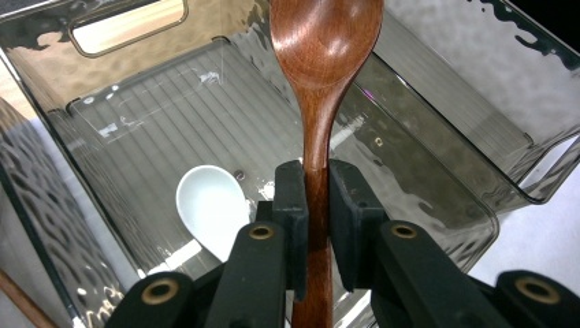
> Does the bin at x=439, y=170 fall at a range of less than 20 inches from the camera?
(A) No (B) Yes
(B)
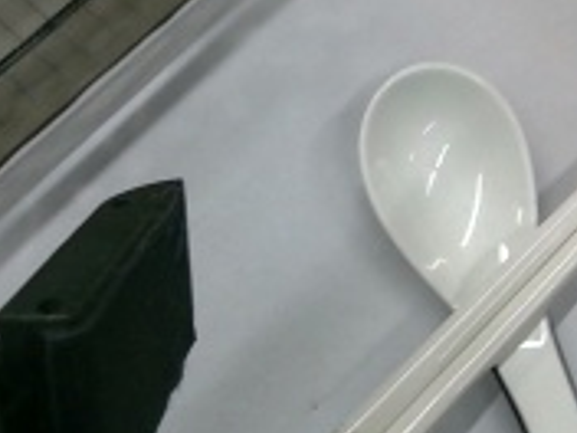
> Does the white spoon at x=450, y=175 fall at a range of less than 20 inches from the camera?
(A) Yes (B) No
(A)
